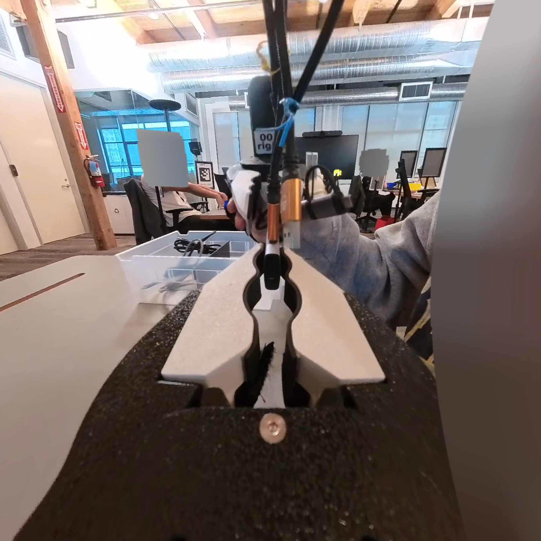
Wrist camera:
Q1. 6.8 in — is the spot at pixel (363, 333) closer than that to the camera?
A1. Yes

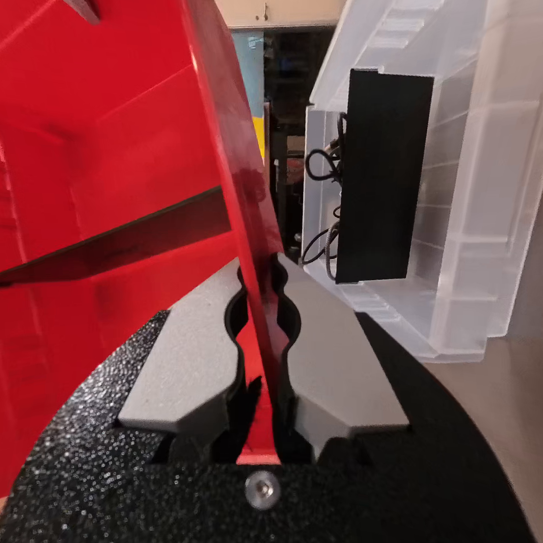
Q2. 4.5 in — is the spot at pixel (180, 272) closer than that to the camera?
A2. No

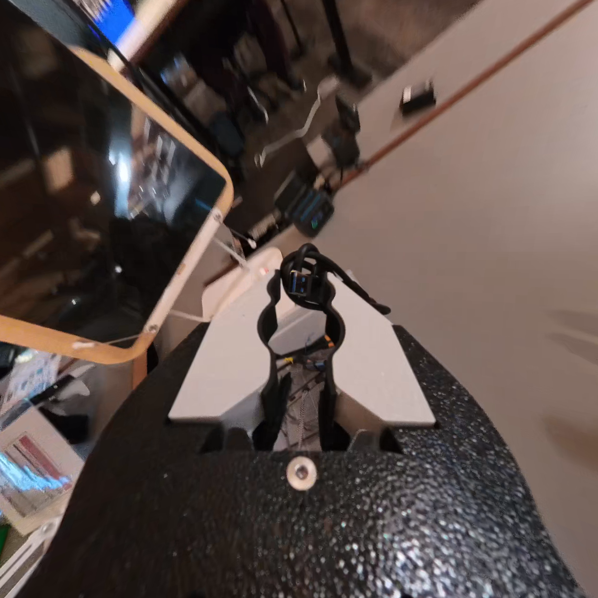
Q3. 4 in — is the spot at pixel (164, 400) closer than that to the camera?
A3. Yes

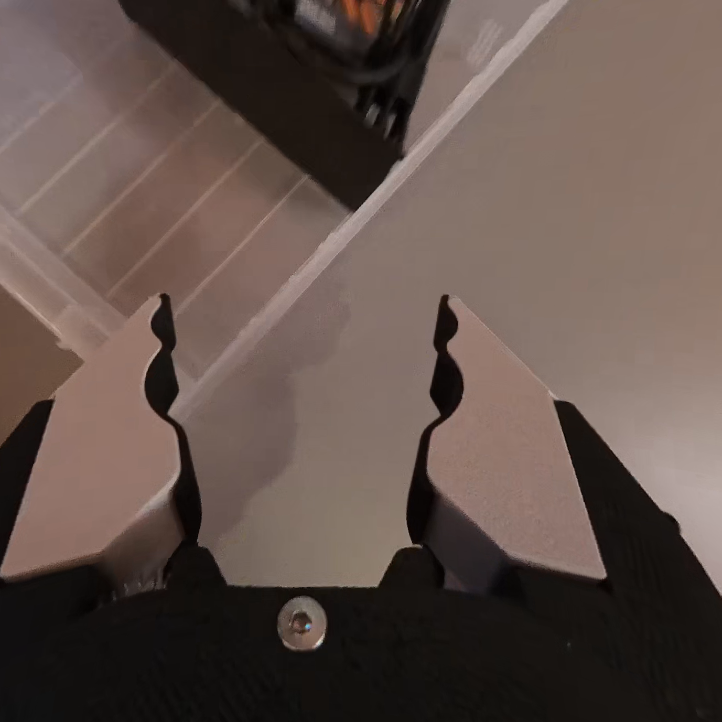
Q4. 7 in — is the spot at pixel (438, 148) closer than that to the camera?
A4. No

